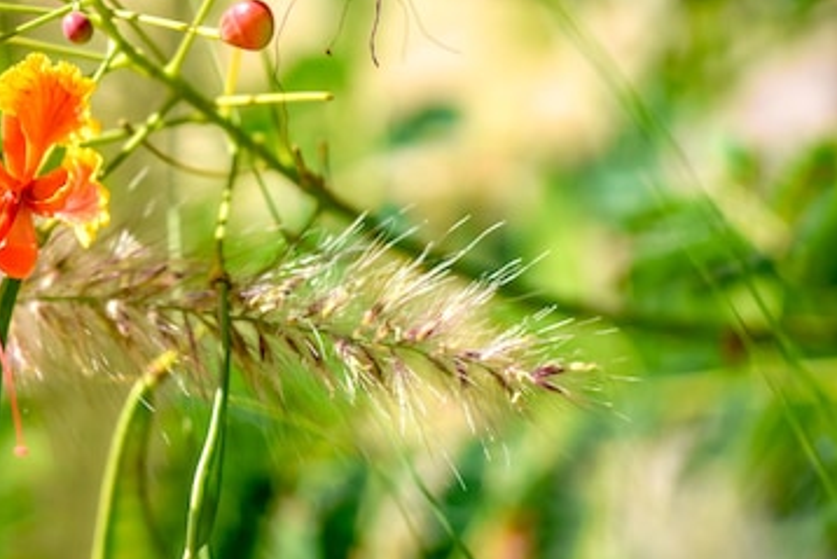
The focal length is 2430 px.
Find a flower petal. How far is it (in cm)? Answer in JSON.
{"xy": [40, 111], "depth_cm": 47.4}
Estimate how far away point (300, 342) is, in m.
0.49
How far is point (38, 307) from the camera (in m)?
0.52
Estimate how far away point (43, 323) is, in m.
0.52
